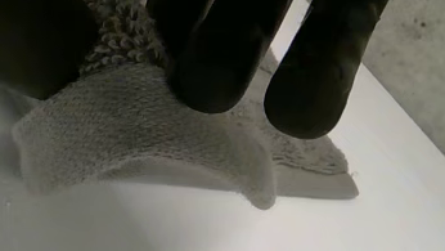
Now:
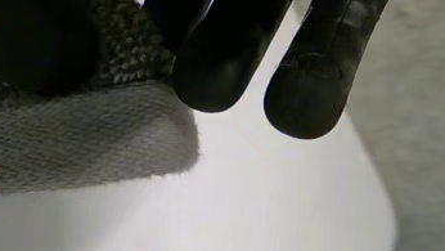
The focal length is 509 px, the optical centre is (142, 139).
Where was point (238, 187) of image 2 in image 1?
out of view
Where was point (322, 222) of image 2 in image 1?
out of view
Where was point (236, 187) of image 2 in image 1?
out of view
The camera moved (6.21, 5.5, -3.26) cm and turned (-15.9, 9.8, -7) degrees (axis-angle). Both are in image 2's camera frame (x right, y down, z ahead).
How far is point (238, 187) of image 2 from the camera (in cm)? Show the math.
Match in image 1: out of view, so can't triangulate
Depth by eye ≈ 36.7 cm
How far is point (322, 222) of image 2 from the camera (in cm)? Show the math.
Match in image 1: out of view, so can't triangulate
Depth by eye ≈ 46.7 cm
